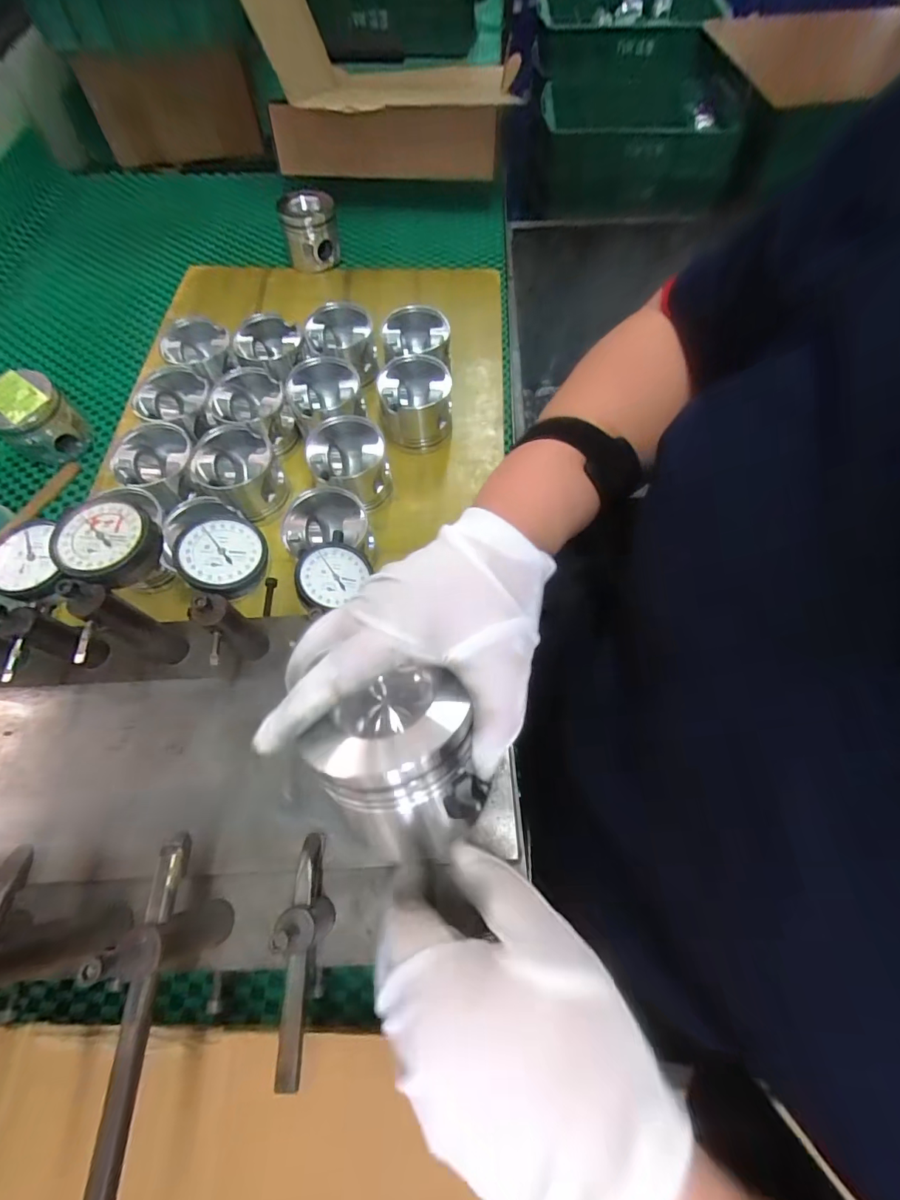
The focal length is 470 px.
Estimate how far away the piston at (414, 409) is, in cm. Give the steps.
Edges: (414, 354), (414, 451)
Real size ~ 12.1 cm
Size in pixels = 451 - 354 = 97 px
Distance from the camera = focal length * real size / size in pixels = 470 * 12.1 / 97 = 58.6 cm
